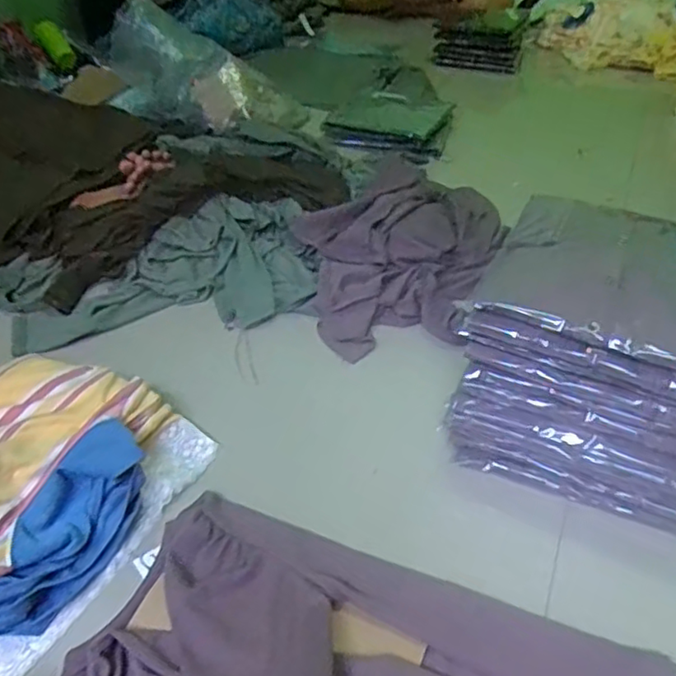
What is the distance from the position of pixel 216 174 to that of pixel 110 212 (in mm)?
233

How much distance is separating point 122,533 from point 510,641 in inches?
16.36

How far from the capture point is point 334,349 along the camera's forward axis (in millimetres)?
973

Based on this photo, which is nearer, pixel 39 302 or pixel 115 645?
pixel 115 645

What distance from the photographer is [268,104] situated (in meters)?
1.571

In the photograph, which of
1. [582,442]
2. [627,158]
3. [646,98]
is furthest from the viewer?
[646,98]

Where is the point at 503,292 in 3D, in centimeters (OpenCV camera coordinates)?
(18.3, -5.0, 69.5)

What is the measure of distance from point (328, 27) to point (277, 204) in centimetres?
172.5

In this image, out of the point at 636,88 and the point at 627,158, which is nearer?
the point at 627,158

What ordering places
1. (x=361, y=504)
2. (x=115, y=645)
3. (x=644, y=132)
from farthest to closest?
1. (x=644, y=132)
2. (x=361, y=504)
3. (x=115, y=645)

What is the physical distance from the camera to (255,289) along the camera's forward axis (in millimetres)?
1060

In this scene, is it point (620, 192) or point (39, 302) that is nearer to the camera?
point (39, 302)

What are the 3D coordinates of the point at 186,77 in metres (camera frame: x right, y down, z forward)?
(-0.376, -0.646, 1.557)

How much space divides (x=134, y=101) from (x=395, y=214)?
91.3 centimetres

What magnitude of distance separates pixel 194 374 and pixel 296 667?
45.6 cm

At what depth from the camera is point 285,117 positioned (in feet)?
5.340

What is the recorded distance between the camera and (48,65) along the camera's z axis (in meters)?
1.929

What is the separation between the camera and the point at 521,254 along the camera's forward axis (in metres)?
0.742

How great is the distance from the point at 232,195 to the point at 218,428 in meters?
0.565

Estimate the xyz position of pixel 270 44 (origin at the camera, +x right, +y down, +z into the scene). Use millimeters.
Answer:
(-261, -1131, 2419)

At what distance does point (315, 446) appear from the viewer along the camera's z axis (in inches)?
32.89

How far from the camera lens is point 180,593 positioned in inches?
24.53

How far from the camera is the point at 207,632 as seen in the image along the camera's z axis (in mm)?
597
